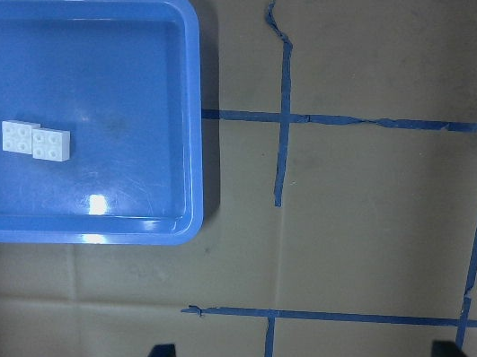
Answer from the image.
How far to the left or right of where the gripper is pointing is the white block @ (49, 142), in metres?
Estimate: 0.251m left.
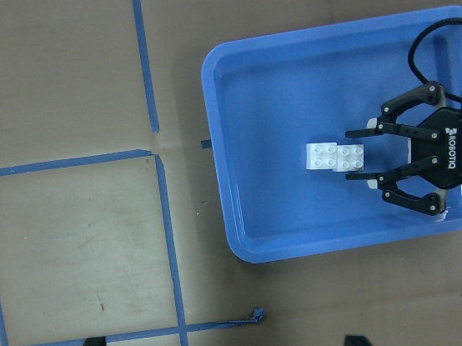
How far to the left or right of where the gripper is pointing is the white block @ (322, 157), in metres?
Estimate: 0.138m right.
